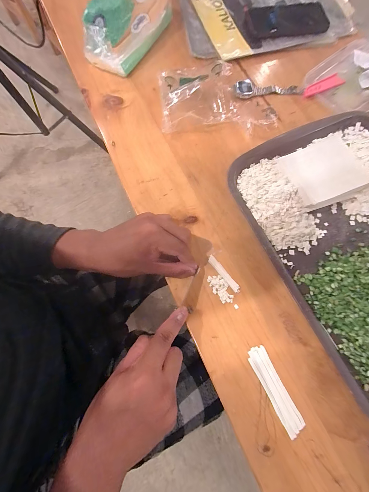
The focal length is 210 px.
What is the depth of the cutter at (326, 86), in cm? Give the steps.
Opposite edges: (302, 94), (342, 79)
True span parallel to the image plane ~ 8.0 cm
Span in pixels = sqrt((342 - 302)**2 + (94 - 79)**2) = 43 px
Distance = focal length * true span / span in pixels = 210 * 8.0 / 43 = 39.1 cm
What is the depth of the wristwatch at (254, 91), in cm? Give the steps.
Opposite edges: (234, 94), (302, 89)
True span parallel to the image plane ~ 12.7 cm
Span in pixels = sqrt((302 - 234)**2 + (94 - 89)**2) = 68 px
Distance = focal length * true span / span in pixels = 210 * 12.7 / 68 = 39.2 cm
